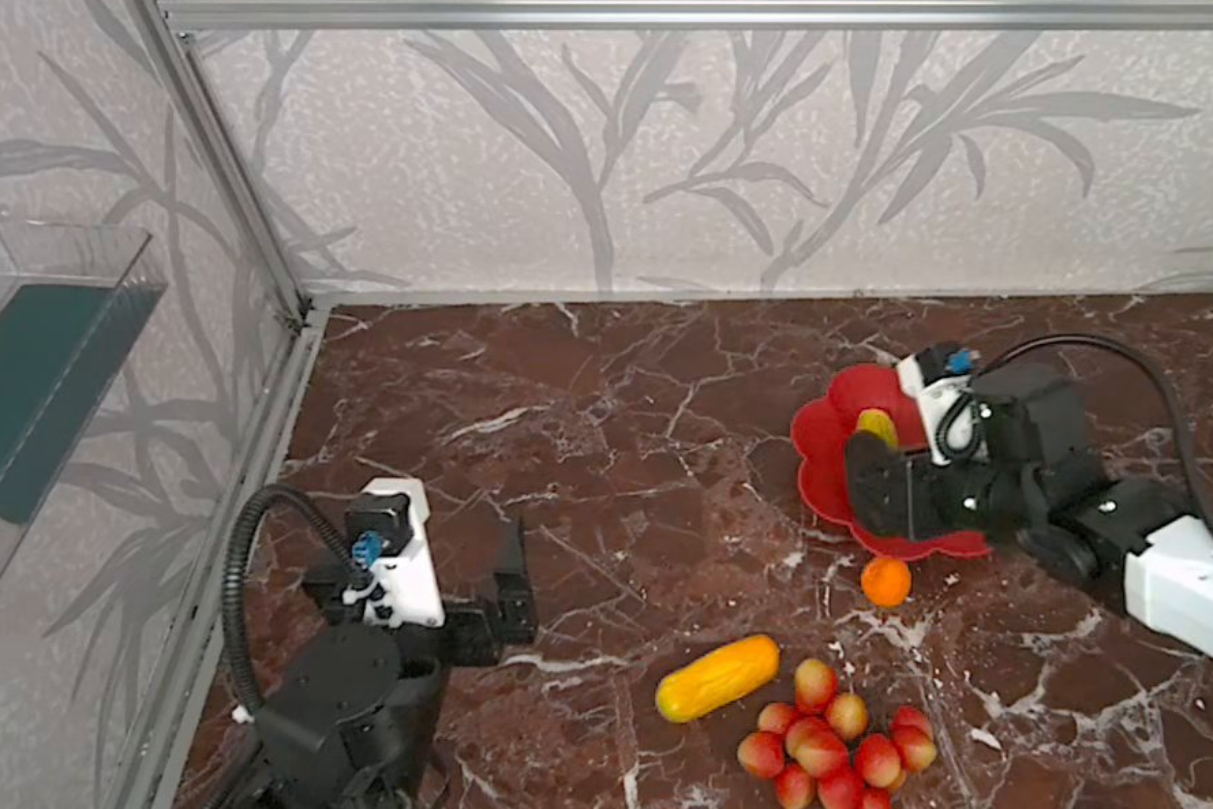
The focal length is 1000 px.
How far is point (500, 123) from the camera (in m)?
1.086
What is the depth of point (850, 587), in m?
0.988
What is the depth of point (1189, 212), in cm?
119.7
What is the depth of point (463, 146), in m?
1.108
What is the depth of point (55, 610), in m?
0.855
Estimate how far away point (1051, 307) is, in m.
1.233
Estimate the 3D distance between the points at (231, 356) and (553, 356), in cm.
36.5
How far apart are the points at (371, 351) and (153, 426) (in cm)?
25.5
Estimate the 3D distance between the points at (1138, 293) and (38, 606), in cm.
121.2
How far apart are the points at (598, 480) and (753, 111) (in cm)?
43.3
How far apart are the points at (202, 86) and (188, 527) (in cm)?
45.5
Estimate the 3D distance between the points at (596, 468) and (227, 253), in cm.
49.1
